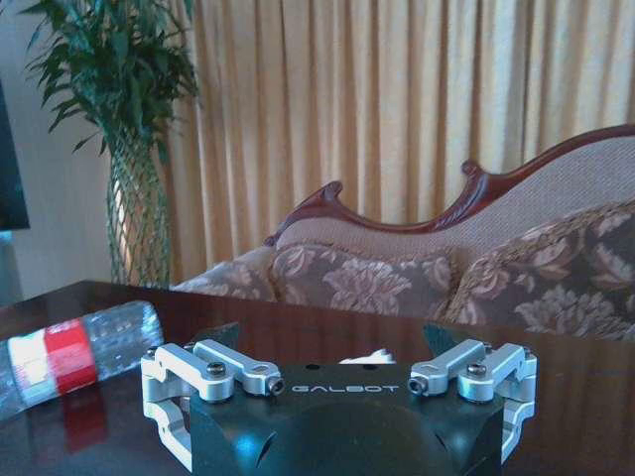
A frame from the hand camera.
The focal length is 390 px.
Determine whether the bottle located at (70, 357) is positioned farther from the camera than the spot at (583, 283).
nope

What distance is the spot at (556, 169) from the camera at? Answer in cm. Just the number.
139.0

Could you estimate how far the spot at (558, 323) is from the camera? Answer in cm. Just the number.
115.6

